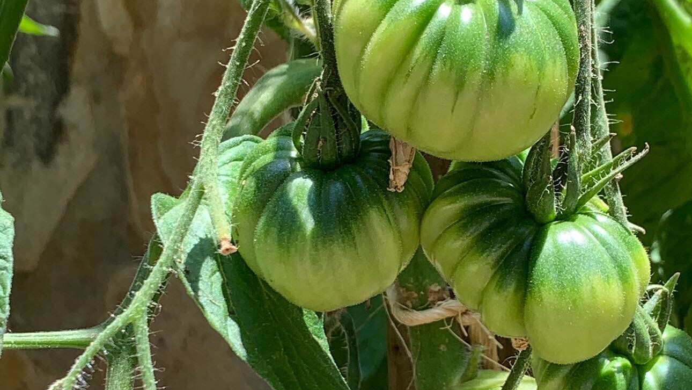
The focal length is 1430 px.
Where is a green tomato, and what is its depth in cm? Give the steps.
Position in the image: (454, 56)
Opposite edges: (333, 14), (569, 95)
Span in pixels = sqrt((569 - 333)**2 + (95 - 14)**2) = 250 px
True span ~ 6.8 cm
Depth = focal length * true span / span in pixels = 1430 * 6.8 / 250 = 38.9 cm
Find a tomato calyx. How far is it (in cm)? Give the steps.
Position in the image: (569, 176)
Opposite edges: (526, 193), (648, 146)
Span in pixels = sqrt((648 - 526)**2 + (193 - 146)**2) = 131 px
True span ~ 3.9 cm
Depth = focal length * true span / span in pixels = 1430 * 3.9 / 131 = 42.6 cm
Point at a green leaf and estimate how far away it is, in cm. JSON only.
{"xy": [270, 333], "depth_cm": 48.5}
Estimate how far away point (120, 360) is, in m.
0.505
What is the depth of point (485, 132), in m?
0.390
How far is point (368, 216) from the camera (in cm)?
43.7
